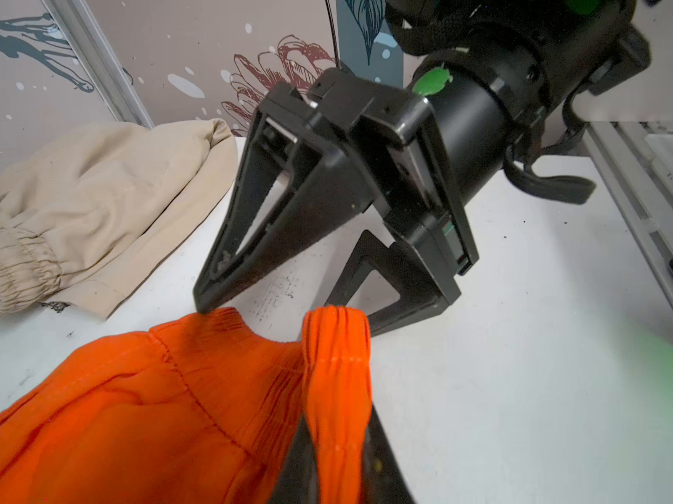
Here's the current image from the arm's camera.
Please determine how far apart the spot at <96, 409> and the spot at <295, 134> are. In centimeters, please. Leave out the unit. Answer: 18.1
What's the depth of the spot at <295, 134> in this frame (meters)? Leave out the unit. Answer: 0.090
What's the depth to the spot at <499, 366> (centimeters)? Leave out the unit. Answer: 18.2
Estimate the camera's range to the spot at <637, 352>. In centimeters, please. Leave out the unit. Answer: 18.0
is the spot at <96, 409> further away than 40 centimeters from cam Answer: no
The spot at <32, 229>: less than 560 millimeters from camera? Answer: yes
